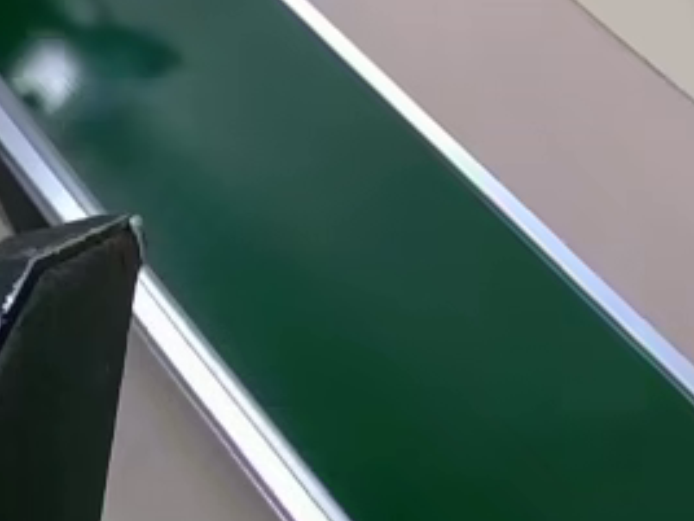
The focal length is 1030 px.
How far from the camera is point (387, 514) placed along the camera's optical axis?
0.218 m

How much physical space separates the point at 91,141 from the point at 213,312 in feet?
0.212

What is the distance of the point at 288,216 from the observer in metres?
0.261

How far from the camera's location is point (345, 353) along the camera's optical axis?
23.9cm

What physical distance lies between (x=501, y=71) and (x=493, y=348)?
157 mm

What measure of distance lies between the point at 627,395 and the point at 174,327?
0.106 metres

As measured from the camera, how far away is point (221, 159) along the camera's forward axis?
27.1 centimetres

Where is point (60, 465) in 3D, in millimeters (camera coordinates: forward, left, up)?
(79, 22, -15)

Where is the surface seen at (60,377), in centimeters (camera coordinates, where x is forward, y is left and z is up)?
(7.9, 2.2, -0.9)

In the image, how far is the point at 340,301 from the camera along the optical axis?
0.247 metres

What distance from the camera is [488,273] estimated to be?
25.0cm

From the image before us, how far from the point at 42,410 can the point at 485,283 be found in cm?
18.3

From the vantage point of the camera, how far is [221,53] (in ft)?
0.959

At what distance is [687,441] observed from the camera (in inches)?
8.90

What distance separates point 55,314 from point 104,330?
0.049 feet

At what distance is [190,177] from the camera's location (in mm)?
268

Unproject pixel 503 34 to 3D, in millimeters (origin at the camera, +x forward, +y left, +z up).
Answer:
(375, -58, 84)
